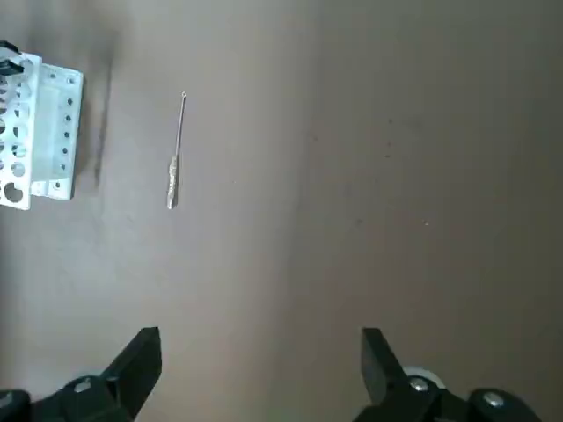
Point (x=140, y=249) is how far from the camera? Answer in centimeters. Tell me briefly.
Point (x=140, y=249) sits 61.0 cm from the camera.
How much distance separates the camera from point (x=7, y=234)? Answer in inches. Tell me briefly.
Point (x=7, y=234) has a depth from the camera of 24.4 in.
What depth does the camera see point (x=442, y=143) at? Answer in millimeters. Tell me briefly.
The depth of point (x=442, y=143) is 546 mm.
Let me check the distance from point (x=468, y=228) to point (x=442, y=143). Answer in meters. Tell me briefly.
distance from point (x=468, y=228) to point (x=442, y=143) is roughly 0.149 m
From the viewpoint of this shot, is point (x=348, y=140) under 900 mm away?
Yes
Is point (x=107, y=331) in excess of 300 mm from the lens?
Yes
